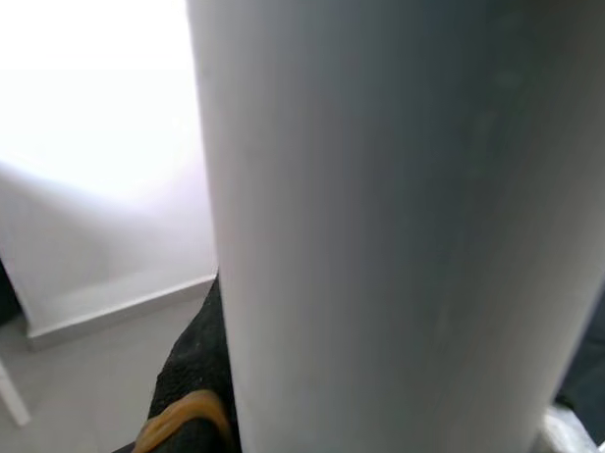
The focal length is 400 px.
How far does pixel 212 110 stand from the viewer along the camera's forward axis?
0.063m

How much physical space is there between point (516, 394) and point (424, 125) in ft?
0.157

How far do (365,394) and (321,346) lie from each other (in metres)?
0.011

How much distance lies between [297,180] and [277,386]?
0.120 feet

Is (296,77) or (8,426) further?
(8,426)

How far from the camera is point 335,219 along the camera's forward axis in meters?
0.054

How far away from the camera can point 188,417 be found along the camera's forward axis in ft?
0.207

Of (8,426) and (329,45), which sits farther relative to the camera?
(8,426)

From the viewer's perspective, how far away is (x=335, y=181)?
5.2cm

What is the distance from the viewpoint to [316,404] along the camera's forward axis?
6.6cm

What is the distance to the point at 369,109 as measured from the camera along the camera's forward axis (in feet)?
0.158

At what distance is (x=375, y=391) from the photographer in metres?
0.062

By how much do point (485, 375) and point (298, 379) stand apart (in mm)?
29

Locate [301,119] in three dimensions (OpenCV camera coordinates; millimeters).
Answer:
(0, -14, 51)

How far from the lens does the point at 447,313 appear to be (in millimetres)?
55

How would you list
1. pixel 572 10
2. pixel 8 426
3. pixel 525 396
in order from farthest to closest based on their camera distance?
1. pixel 8 426
2. pixel 525 396
3. pixel 572 10

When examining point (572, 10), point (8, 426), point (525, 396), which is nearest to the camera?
point (572, 10)

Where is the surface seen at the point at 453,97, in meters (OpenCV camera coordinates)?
(0.018, -0.015, 0.046)

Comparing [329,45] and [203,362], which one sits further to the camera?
[203,362]

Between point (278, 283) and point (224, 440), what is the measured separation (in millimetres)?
28

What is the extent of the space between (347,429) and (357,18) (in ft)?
0.201

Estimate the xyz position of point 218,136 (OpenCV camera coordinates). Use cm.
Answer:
(-1.3, -1.4, 6.3)

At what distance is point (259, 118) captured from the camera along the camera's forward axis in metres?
0.055
